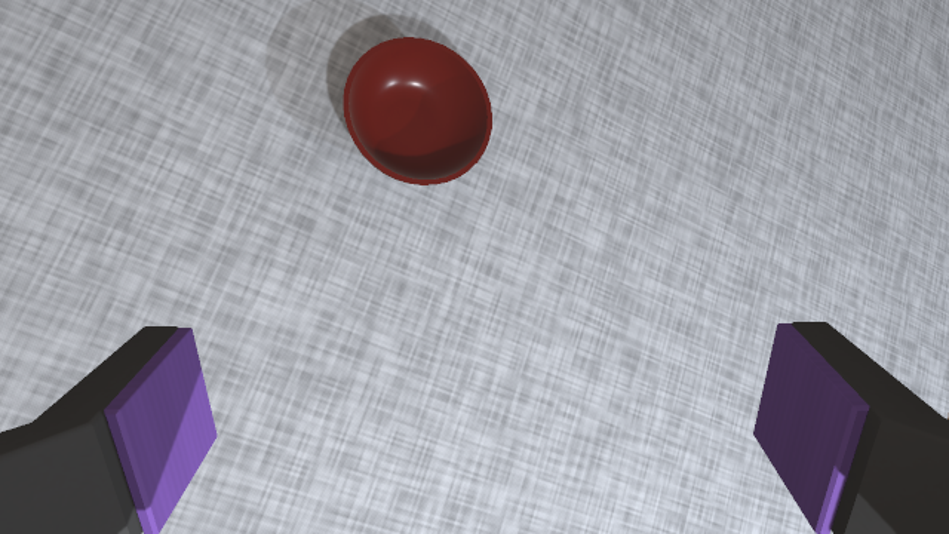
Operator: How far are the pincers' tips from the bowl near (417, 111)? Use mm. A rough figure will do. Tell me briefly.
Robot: 274 millimeters from the fingertips.
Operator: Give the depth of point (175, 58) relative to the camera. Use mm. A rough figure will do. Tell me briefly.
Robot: About 316 millimeters from the camera.
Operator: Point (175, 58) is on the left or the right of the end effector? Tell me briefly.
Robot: Left, no doubt.
